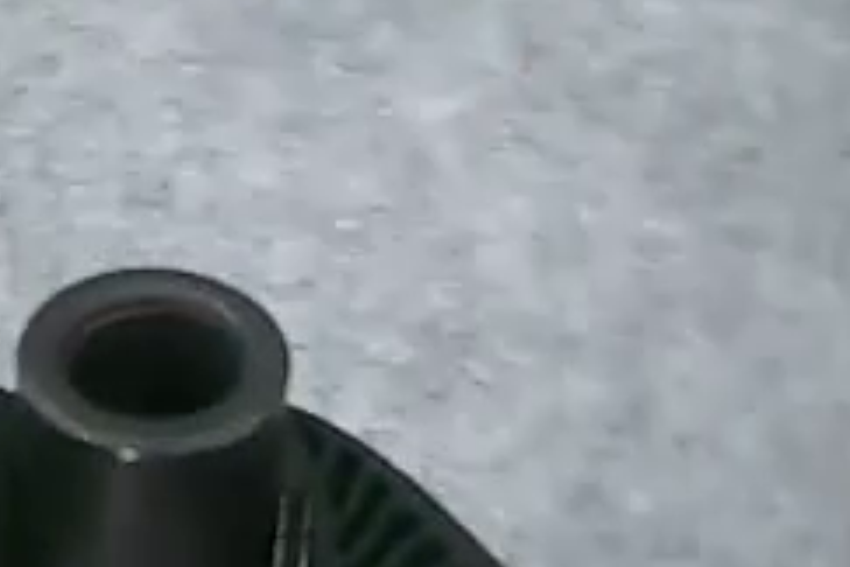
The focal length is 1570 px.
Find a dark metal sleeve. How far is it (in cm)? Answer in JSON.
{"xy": [152, 372], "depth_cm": 12.5}
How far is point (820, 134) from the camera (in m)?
0.231
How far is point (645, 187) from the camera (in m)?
0.236
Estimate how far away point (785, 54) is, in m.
0.228
